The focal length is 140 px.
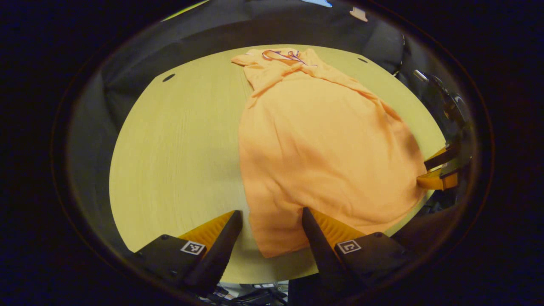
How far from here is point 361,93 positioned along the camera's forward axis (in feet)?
0.746

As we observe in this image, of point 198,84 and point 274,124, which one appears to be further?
point 198,84

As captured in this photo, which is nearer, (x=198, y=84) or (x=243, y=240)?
(x=243, y=240)

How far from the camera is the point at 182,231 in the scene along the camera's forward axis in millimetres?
127

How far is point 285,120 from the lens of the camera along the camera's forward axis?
193 mm

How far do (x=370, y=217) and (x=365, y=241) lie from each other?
0.300 feet

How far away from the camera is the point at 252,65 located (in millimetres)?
277

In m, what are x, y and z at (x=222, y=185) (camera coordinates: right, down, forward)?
(-0.061, 0.041, 0.157)

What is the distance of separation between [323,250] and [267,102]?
23.1 cm

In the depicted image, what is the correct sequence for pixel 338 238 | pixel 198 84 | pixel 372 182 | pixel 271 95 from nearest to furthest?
pixel 338 238 < pixel 372 182 < pixel 271 95 < pixel 198 84

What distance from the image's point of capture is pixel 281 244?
0.402 feet

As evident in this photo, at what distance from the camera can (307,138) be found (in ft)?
0.582

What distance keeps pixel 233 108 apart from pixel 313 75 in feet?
0.677

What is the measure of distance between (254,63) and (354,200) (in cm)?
39.9

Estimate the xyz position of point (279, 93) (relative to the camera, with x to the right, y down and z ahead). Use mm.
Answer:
(14, -129, 222)

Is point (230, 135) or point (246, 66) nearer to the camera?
point (230, 135)

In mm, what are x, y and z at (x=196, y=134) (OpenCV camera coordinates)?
(-120, -39, 193)

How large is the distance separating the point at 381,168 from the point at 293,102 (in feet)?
0.611

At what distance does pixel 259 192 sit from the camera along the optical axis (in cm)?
15.1

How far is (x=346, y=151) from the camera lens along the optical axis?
0.168 meters

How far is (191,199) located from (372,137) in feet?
0.955

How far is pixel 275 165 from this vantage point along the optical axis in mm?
163

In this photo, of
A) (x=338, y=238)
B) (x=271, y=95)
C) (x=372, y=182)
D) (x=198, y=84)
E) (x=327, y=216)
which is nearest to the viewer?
(x=338, y=238)
